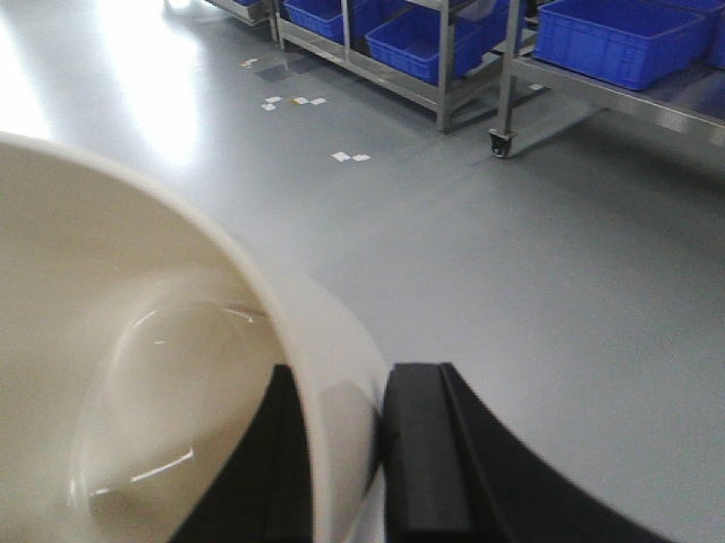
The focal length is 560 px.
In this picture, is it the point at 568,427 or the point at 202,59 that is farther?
the point at 202,59

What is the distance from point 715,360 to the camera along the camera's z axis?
1316 mm

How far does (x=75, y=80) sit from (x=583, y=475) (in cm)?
280.9

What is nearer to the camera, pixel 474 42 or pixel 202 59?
pixel 474 42

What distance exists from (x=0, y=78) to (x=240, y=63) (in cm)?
121.1

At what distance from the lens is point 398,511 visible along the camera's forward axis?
0.263 ft

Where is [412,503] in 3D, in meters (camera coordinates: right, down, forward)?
(0.007, 0.036, 0.080)

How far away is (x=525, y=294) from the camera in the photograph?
150.8cm

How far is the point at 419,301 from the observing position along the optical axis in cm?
150.2

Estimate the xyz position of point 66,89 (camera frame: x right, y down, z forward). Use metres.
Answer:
(-1.416, -0.776, 2.705)

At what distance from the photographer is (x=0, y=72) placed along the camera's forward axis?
9.508 feet

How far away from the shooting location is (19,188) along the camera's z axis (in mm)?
136

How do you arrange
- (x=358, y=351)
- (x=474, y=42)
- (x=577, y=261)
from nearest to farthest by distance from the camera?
(x=358, y=351) < (x=577, y=261) < (x=474, y=42)

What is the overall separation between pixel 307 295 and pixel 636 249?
1.710m

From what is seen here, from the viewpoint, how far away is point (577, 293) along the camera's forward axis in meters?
1.500

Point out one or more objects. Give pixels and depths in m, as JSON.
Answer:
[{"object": "white bin", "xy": [148, 341], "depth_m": 0.178}]

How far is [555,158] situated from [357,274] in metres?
0.933

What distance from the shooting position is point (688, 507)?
3.458ft
